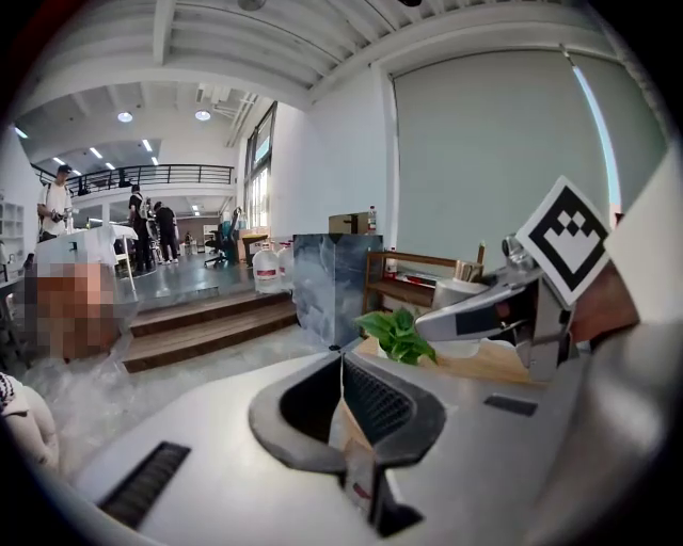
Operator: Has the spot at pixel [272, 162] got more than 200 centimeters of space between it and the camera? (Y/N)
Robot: Y
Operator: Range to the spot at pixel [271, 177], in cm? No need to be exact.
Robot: 278 centimeters
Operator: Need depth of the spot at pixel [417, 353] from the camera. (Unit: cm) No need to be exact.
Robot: 28 centimeters
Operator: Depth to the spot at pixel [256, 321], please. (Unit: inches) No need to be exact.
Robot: 50 inches
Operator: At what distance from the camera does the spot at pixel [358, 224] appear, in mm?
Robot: 1396 millimeters
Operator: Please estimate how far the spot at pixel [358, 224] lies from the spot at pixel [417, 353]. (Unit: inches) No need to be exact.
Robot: 50 inches
